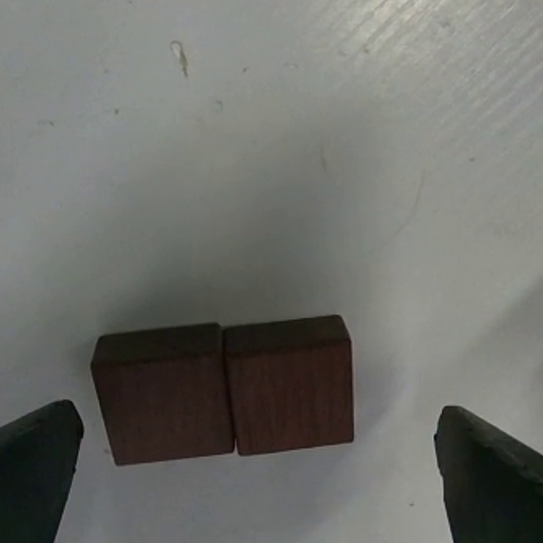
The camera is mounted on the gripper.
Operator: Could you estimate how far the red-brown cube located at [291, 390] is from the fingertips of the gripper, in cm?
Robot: 1.0 cm
